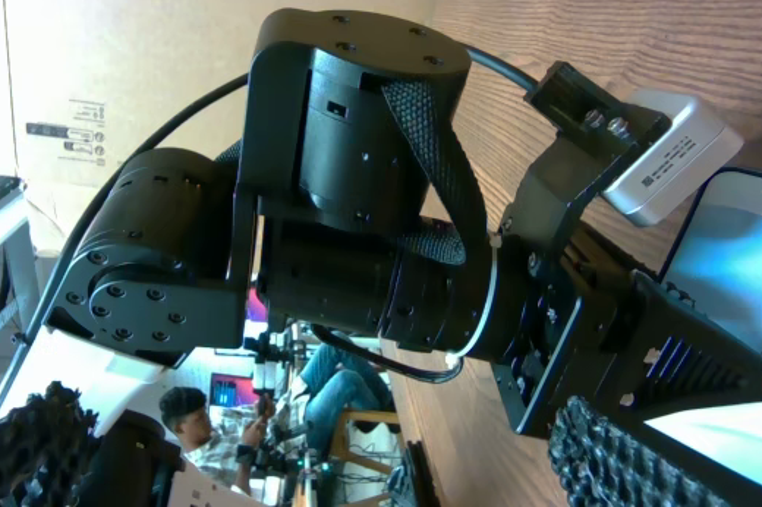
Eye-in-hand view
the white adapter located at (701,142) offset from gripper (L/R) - 12 cm to the right.
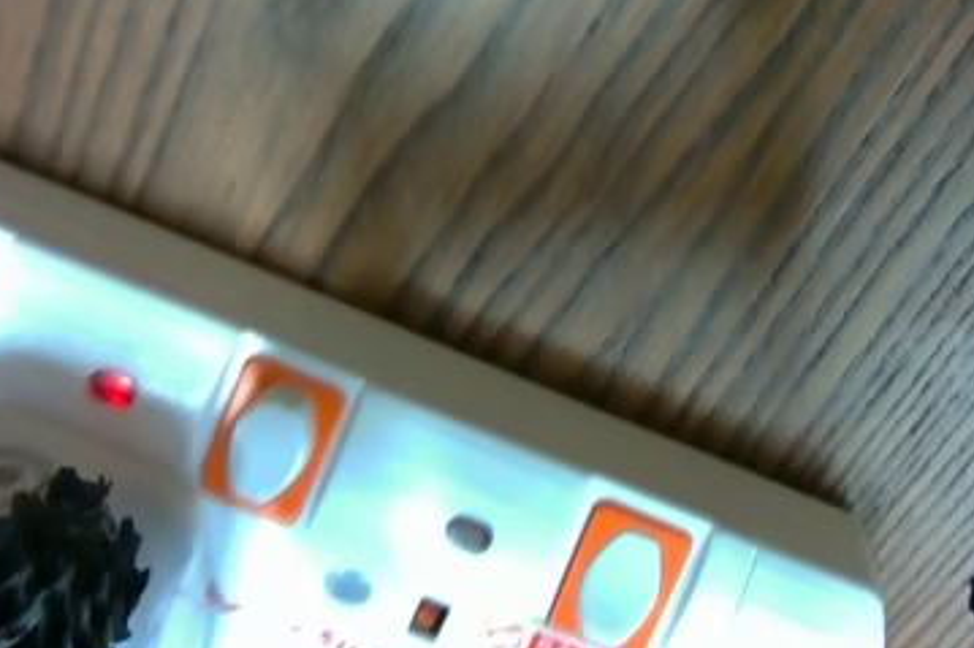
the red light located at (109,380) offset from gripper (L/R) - 6 cm to the left.
